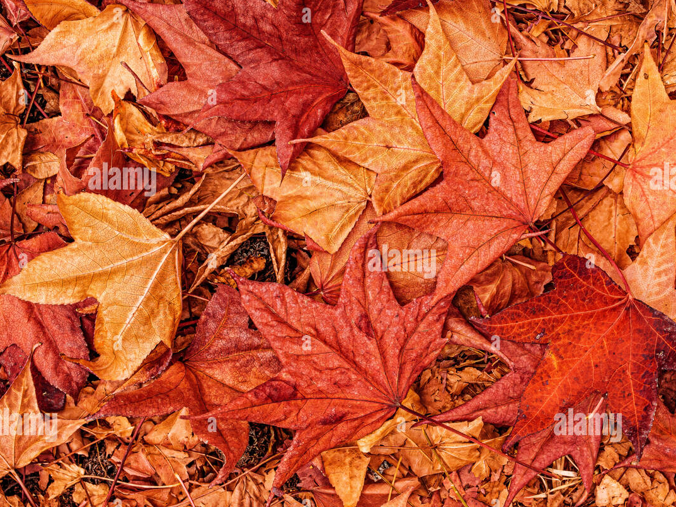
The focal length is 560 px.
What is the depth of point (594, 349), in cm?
25.1
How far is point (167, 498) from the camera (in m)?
0.30
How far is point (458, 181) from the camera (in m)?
0.25
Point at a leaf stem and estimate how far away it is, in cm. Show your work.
Pixel: (475, 441)
Edge pixels: (399, 405), (556, 477)
Size in pixels = √((556 - 399)² + (477 - 405)²) = 173 px
Actual size ≈ 8.3 cm
Depth = focal length × actual size / size in pixels = 560 × 8.3 / 173 = 26.9 cm
